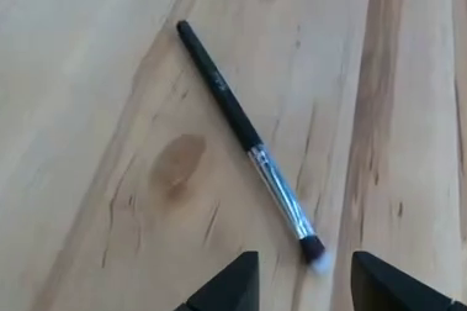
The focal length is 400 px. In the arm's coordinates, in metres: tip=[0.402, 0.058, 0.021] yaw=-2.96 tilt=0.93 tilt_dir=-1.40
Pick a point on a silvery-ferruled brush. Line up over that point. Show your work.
Silvery-ferruled brush: at (313, 251)
Spot straight below the gripper: (303, 299)
Offset right in the picture ≈ 0.004 m
Offset up in the picture ≈ 0.016 m
Picture right, in the arm's axes = (cos(yaw), sin(yaw)) = (cos(-2.96), sin(-2.96)) = (-0.984, -0.181)
Picture up, in the arm's axes = (-sin(yaw), cos(yaw)) = (0.181, -0.984)
Move = offset right × picture right + offset up × picture up = 0.004 × (-0.984, -0.181) + 0.016 × (0.181, -0.984) = (-0.001, -0.016) m
New position = tip + move = (0.402, 0.058) + (-0.001, -0.016) = (0.401, 0.042) m
Distance to move = √((-0.001)² + (-0.016)²) = 0.016 m
Lined up already (within 0.02 m)? 0.016 < 0.02, so yes
